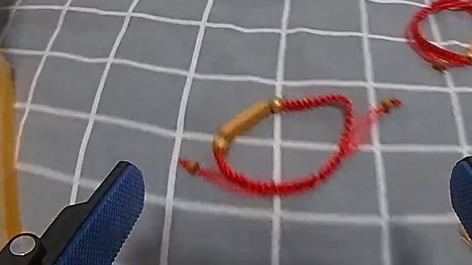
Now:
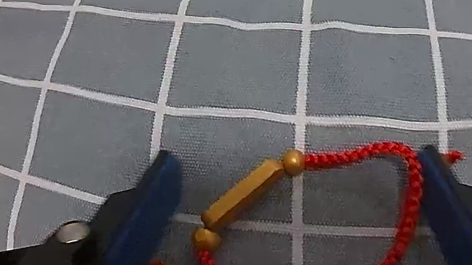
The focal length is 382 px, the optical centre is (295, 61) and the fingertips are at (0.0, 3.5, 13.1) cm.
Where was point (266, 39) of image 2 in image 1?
[258, 37]
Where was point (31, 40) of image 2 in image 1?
[96, 33]
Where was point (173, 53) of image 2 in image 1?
[199, 43]
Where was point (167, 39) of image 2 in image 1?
[195, 35]
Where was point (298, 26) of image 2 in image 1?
[278, 30]
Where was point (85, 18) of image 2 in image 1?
[137, 20]
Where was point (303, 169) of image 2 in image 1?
[281, 109]
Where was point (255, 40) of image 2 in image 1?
[251, 37]
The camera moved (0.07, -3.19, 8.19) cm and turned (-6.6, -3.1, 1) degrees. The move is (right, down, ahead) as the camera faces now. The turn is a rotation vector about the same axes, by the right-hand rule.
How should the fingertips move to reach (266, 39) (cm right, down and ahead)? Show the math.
In image 1: (258, 37)
Lens distortion: small
Without the rotation = (258, 37) rotated by (6.6, 3.1, -1) degrees = (278, -7)
Shift in y = -7 - 39 = -46 px
Pixels from centre = -7 - 61 = -68 px
Depth = (focal length × move down - pixels from centre × move ahead) / shift = (382 × (-3.19) - (-68) × 8.19) / (-46) = (-1218.58 - (-556.92)) / (-46) = -661.66 / (-46) = 14.4 cm
Right of the camera = (x - centre x) × depth / focal length = (266 - 295) × 14.4 / 382 = -1.1 cm
Down from the camera = (y - centre y) × depth / focal length = (39 - 61) × 14.4 / 382 = -0.8 cm
Offset = (right, down, depth) - fingertips = (-1.1, -0.8, 14.4) - (0.0, 3.5, 13.1) = (-1.1, -4.3, 1.3) cm
Between the fingers? no
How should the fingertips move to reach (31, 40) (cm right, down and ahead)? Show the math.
In image 1: (96, 33)
Lens distortion: too large to triangulate
Depth by eye ≈ 13.7 cm
Right of the camera ≈ -11.5 cm
Down from the camera ≈ -0.9 cm
Offset = (right, down, depth) - fingertips = (-11.5, -0.9, 13.7) - (0.0, 3.5, 13.1) = (-11.5, -4.4, 0.6) cm
Between the fingers? no
